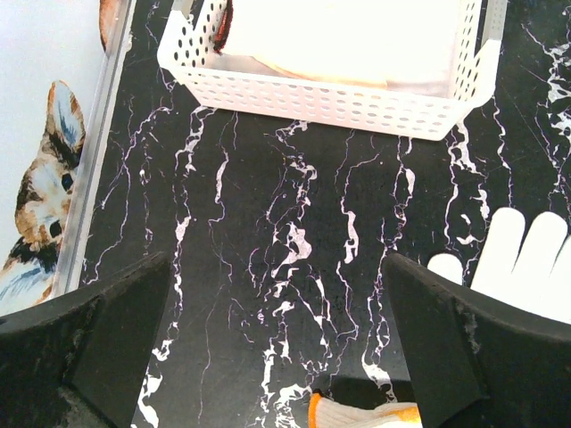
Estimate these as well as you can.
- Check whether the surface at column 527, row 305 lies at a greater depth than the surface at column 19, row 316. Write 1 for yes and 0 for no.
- 1
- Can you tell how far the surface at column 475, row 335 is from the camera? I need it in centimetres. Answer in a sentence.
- From the lens, the surface at column 475, row 335 is about 8.1 cm away.
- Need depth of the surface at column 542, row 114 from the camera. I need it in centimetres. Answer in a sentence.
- The estimated depth of the surface at column 542, row 114 from the camera is 34.8 cm.
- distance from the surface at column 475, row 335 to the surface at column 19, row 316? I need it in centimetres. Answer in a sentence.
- A string stretched from the surface at column 475, row 335 to the surface at column 19, row 316 would measure 10.7 cm.
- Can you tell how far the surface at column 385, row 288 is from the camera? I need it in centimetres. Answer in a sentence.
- Relative to the camera, the surface at column 385, row 288 sits at a depth of 33.2 cm.
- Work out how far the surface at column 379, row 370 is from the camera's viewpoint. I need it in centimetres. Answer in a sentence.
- From the lens, the surface at column 379, row 370 is about 31.7 cm away.
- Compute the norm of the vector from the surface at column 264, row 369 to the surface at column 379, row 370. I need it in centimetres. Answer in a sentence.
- The Euclidean distance from the surface at column 264, row 369 to the surface at column 379, row 370 measures 10.7 cm.
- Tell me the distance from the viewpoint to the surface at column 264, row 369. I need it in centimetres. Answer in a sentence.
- The surface at column 264, row 369 sits 33.1 cm from the camera.
